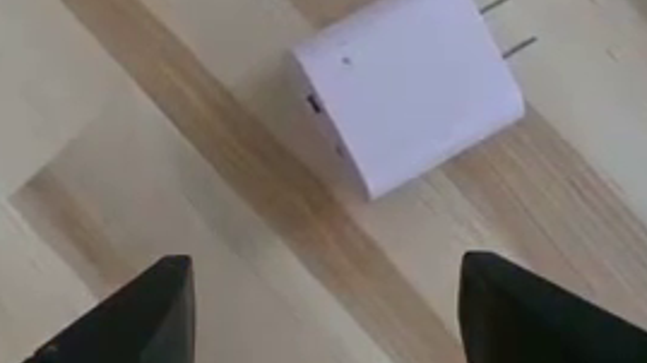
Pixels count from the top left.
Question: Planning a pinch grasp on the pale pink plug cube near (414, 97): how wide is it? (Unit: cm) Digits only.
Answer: 4.5

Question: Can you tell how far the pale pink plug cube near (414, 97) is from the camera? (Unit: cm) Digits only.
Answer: 18.3

